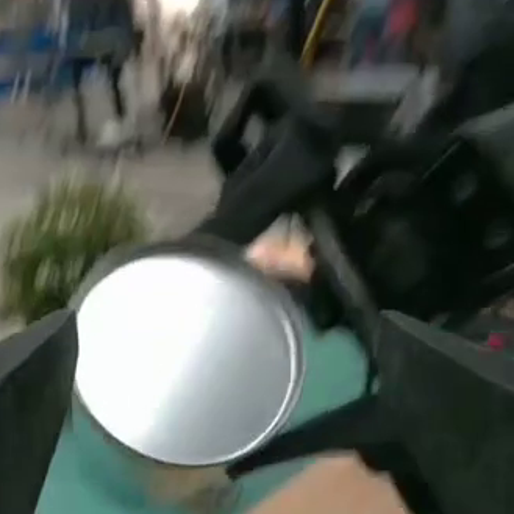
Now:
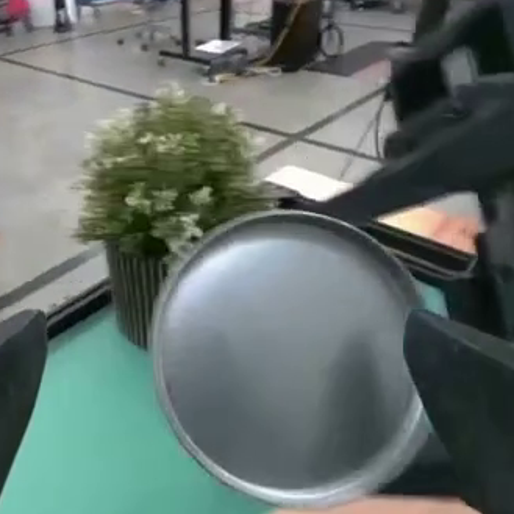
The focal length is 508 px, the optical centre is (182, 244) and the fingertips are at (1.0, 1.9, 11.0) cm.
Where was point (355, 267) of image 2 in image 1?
[225, 279]
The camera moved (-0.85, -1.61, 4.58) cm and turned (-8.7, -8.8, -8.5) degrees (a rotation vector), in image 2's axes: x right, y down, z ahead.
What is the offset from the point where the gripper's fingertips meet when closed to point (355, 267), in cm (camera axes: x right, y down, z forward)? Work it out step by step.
Match in image 1: (225, 279)
Lens distortion: small
Without the rotation = (225, 279) rotated by (8.7, 8.8, 8.5) degrees = (305, 214)
Disparity in y = 214 - 267 = -53 px
Pixels from centre = 214 - 244 = -30 px
Depth = (focal length * move down - pixels from centre * move ahead) / disparity = (508 * (-1.61) - (-30) * 4.58) / (-53) = (-817.88 - (-137.4)) / (-53) = -680.48 / (-53) = 12.8 cm
Right of the camera = (x - centre x) * depth / focal length = (355 - 182) * 12.8 / 508 = 4.4 cm
Down from the camera = (y - centre y) * depth / focal length = (267 - 244) * 12.8 / 508 = 0.6 cm
Offset = (right, down, depth) - fingertips = (4.4, 0.6, 12.8) - (1.0, 1.9, 11.0) = (3.4, -1.3, 1.8) cm
Between the fingers? no
